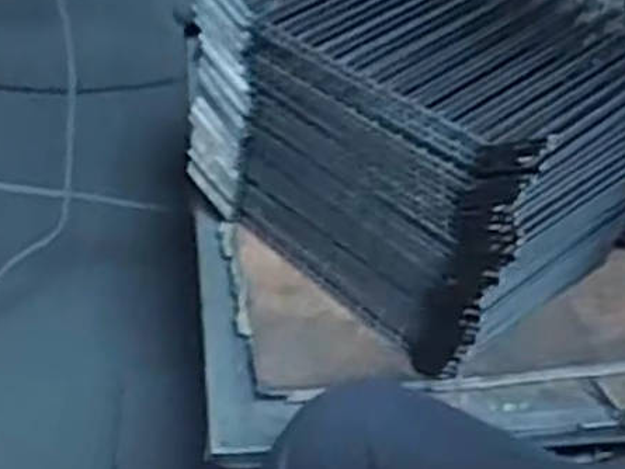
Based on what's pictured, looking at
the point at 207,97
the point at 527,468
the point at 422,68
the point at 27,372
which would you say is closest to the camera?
the point at 527,468

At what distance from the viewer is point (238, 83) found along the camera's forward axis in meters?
0.75

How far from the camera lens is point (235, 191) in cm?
81.3

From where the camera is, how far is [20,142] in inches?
66.57

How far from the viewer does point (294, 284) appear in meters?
0.79

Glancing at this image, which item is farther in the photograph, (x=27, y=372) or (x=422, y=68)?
(x=27, y=372)

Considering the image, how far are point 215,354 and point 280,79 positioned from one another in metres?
0.20

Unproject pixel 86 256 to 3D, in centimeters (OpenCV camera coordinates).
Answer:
(-28.9, 2.8, 129.8)

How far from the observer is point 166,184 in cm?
175.6

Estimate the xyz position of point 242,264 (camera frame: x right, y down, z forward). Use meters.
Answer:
(-0.055, 0.024, 0.803)

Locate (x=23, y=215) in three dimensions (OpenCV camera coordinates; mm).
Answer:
(-446, -30, 1556)

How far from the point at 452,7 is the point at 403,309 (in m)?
0.22

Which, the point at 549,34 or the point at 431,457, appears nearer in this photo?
the point at 431,457

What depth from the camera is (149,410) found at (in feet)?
3.72

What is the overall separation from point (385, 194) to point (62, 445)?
2.479 feet

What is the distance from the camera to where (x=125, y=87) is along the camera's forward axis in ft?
5.73

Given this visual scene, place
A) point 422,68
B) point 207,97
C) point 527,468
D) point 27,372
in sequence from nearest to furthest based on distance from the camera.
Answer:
1. point 527,468
2. point 422,68
3. point 207,97
4. point 27,372

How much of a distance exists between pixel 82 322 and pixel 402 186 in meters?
0.73

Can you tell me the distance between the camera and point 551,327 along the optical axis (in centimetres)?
76.5

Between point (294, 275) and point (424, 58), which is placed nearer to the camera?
point (424, 58)

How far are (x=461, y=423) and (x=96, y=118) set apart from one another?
1.21m

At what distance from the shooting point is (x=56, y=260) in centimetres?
128.2

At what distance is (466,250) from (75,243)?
0.77m
